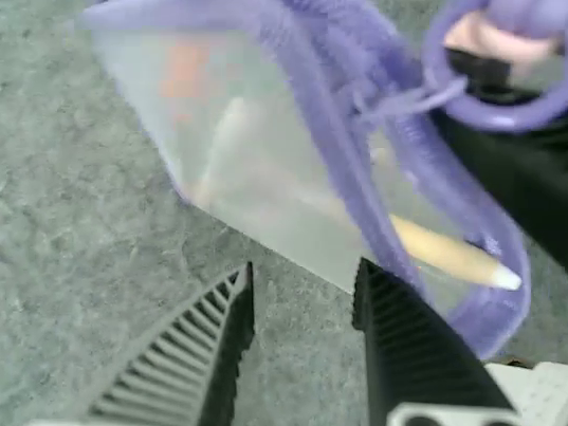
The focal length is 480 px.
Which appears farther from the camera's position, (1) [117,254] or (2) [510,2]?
(1) [117,254]

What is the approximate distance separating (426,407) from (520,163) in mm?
43

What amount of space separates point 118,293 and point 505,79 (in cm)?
25.4

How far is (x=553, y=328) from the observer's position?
12.91 inches

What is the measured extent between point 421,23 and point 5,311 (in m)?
0.340

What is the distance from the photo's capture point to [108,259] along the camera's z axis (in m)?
0.287

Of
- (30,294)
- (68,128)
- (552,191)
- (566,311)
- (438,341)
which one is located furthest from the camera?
(566,311)

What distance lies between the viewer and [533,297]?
0.330 metres

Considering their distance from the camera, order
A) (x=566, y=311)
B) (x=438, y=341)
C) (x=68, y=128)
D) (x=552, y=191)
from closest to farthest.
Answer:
(x=552, y=191), (x=438, y=341), (x=68, y=128), (x=566, y=311)

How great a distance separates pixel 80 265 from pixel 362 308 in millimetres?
213

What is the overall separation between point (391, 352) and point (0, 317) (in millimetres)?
251

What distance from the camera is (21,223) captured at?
0.282 m

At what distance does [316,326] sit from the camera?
0.303 meters

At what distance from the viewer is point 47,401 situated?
26.7 centimetres

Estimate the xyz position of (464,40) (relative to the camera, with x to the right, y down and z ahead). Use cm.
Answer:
(3.2, -3.1, 8.4)

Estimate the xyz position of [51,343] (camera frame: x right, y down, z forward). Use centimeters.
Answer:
(-13.0, 7.3, 27.3)

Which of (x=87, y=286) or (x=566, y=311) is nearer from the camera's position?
(x=87, y=286)

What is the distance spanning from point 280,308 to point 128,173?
127mm

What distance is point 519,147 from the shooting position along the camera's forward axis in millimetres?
74

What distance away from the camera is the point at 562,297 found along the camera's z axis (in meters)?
0.333

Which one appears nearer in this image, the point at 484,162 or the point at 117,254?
the point at 484,162

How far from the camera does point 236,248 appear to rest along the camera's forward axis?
0.302 meters

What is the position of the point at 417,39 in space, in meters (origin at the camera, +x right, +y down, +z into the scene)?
(0.101, -0.132, 0.358)
